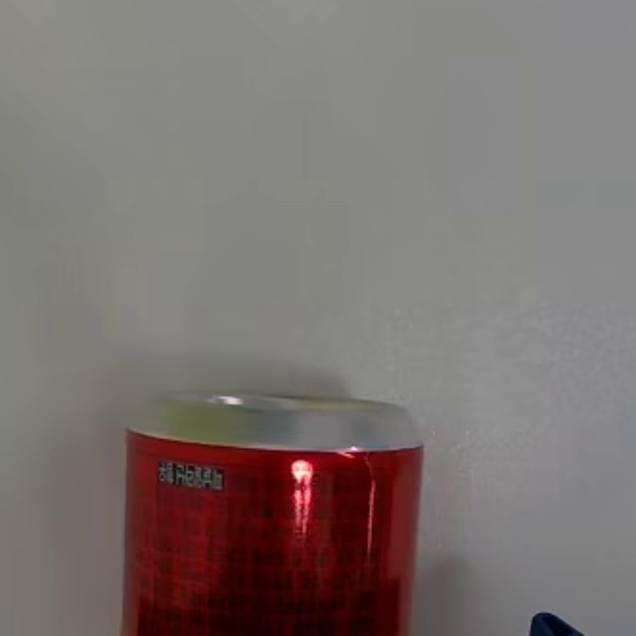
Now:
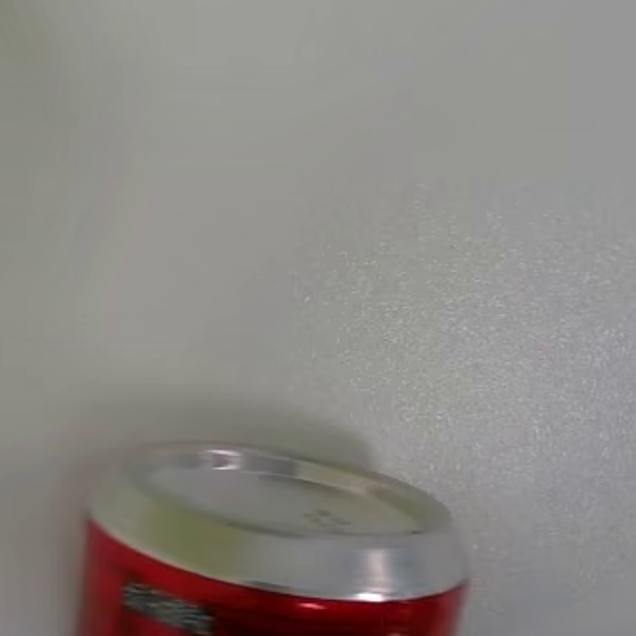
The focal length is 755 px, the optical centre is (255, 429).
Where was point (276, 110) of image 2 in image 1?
[247, 139]
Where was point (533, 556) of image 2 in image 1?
[491, 460]
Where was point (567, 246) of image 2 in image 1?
[481, 213]
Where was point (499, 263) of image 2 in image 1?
[430, 233]
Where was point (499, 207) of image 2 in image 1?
[424, 191]
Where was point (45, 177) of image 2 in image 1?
[79, 209]
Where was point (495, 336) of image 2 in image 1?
[435, 289]
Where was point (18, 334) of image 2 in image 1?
[68, 330]
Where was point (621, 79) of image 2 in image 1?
[503, 85]
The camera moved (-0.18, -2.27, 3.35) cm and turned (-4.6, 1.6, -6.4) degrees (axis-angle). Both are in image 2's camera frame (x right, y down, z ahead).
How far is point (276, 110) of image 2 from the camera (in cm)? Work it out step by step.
Match in image 1: (247, 139)
Lens distortion: small
Without the rotation = (247, 139) rotated by (4.6, -1.6, 6.4) degrees = (262, 67)
Shift in y = 67 - 110 = -43 px
Pixels from centre = 67 - 429 = -362 px
Depth = (focal length × move down - pixels from centre × move ahead) / shift = (755 × (-2.27) - (-362) × 3.35) / (-43) = (-1713.85 - (-1212.7)) / (-43) = -501.15 / (-43) = 11.7 cm
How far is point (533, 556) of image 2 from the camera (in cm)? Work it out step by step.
Match in image 1: (491, 460)
Lens distortion: small
Without the rotation = (491, 460) rotated by (4.6, -1.6, 6.4) degrees = (466, 424)
Shift in y = 424 - 556 = -132 px
Pixels from centre = 424 - 429 = -5 px
Depth = (focal length × move down - pixels from centre × move ahead) / shift = (755 × (-2.27) - (-5) × 3.35) / (-132) = (-1713.85 - (-16.75)) / (-132) = -1697.1 / (-132) = 12.9 cm
